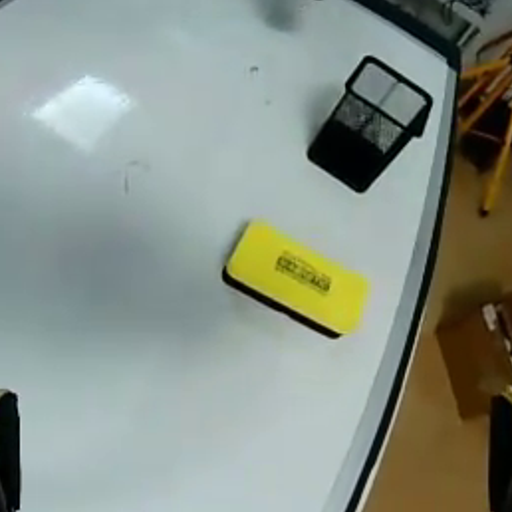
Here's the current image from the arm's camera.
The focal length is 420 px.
The true length of the yellow eraser @ (x=272, y=268), not its pixel size, is 110 mm.
The distance from the camera to the yellow eraser @ (x=272, y=268) is 313 mm.
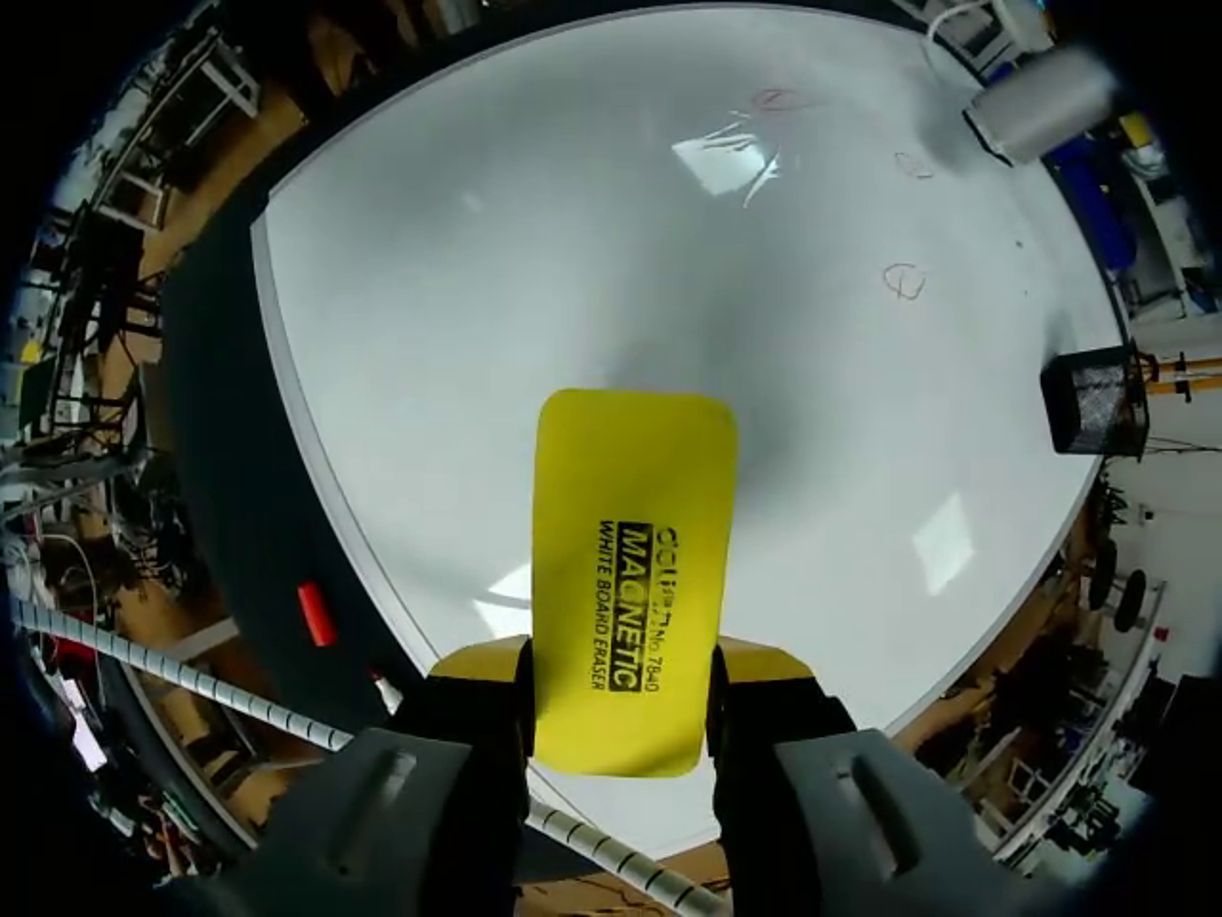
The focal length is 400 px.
The distance from the camera to the yellow eraser @ (x=634, y=467) is 89 mm.
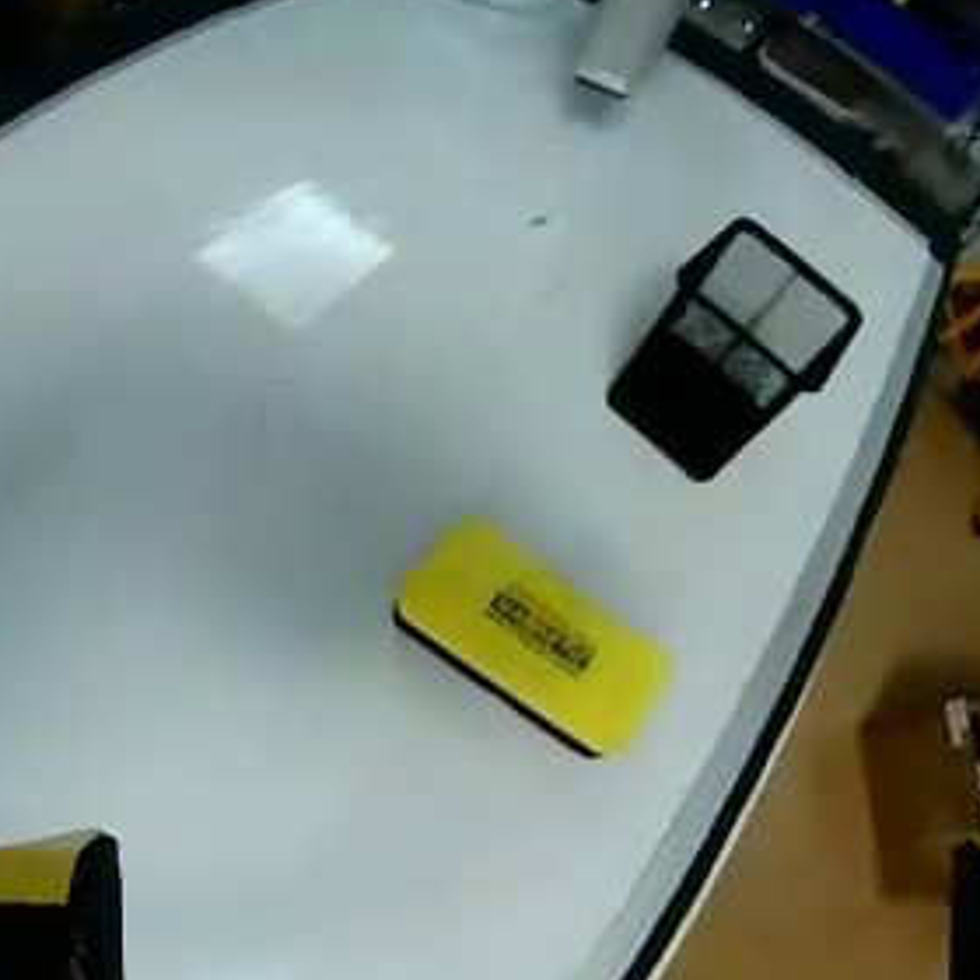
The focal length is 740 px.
The distance from the camera to the yellow eraser is 293 mm.
